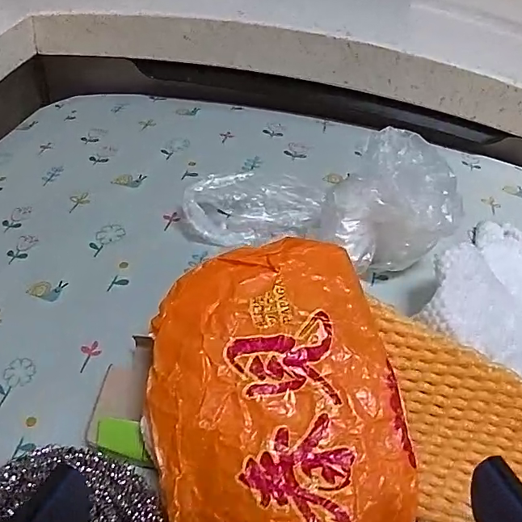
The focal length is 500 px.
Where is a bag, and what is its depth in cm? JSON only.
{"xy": [282, 434], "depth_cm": 15.0}
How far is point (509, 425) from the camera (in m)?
0.16
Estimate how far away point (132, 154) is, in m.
0.32
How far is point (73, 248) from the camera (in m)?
0.26
